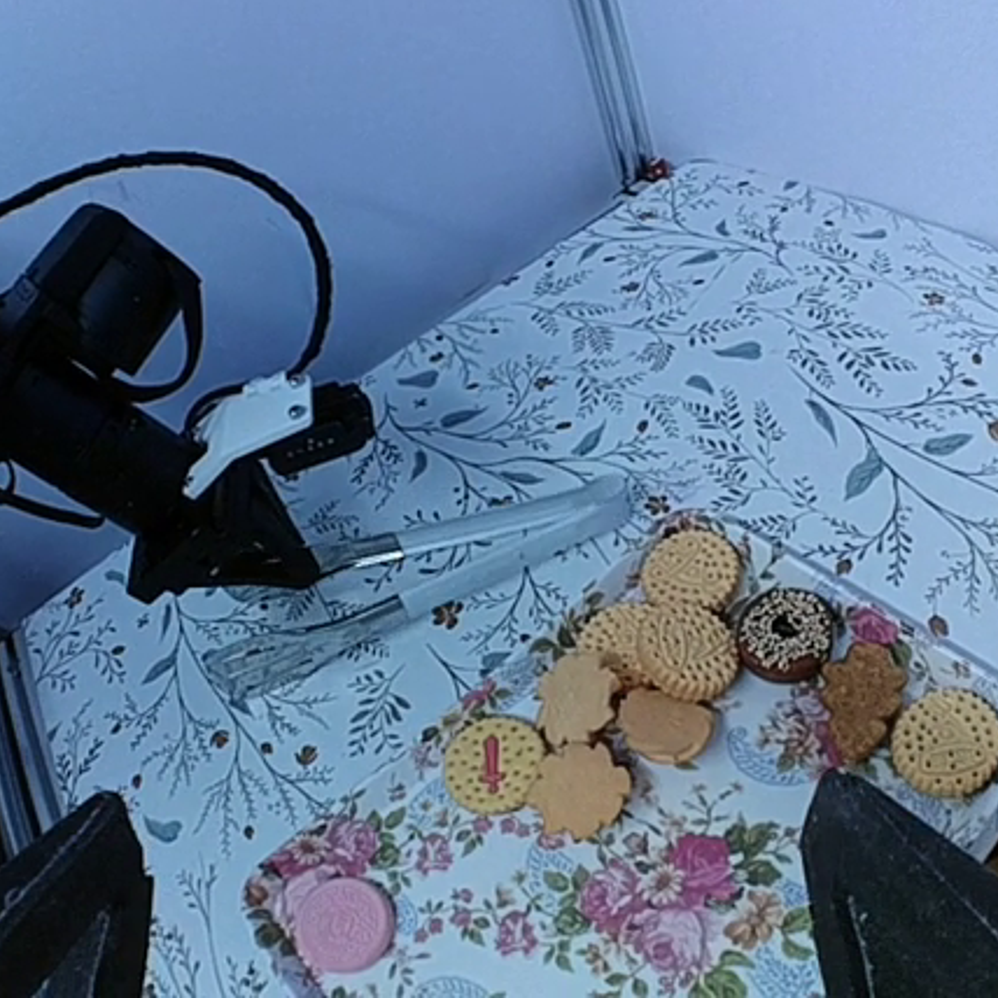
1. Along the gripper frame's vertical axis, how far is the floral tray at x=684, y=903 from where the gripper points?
down: 0.189 meters
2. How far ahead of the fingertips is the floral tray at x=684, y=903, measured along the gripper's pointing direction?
0.098 meters
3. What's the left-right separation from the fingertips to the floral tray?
right: 0.083 meters
